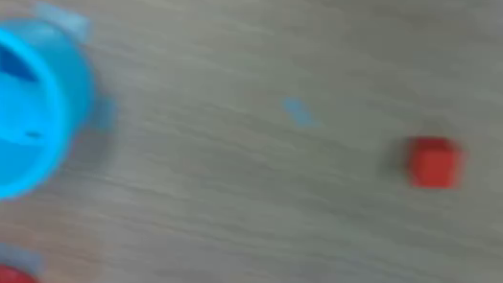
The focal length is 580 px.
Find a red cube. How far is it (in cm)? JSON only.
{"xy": [435, 157], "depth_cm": 36.8}
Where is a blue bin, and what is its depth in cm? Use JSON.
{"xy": [30, 80], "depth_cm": 37.8}
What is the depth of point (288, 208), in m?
0.411
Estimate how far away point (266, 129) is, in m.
0.390
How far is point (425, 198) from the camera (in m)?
0.406
